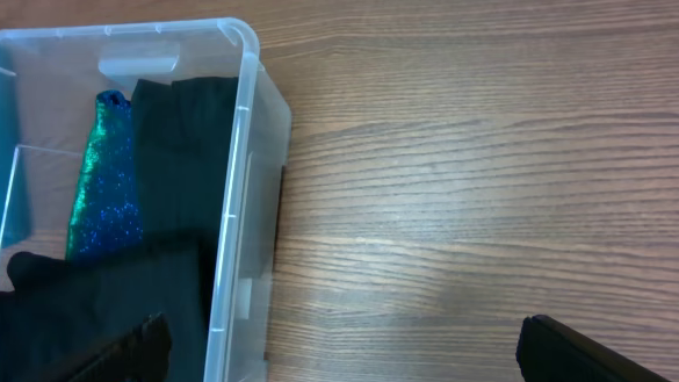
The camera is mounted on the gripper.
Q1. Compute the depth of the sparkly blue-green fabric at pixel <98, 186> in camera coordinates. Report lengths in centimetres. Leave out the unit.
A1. 41.3

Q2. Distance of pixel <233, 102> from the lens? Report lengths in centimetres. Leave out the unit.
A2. 36.0

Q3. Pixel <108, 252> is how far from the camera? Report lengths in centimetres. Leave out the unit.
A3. 39.3

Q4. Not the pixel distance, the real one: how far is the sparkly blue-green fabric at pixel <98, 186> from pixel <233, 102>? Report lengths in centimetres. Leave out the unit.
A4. 19.0

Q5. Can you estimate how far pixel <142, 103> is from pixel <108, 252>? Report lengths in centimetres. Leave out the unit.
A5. 15.9

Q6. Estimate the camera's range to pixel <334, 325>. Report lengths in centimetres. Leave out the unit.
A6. 38.1

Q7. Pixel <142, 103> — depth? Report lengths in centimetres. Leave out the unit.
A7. 37.1

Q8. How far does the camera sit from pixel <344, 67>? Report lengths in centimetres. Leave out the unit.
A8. 42.2

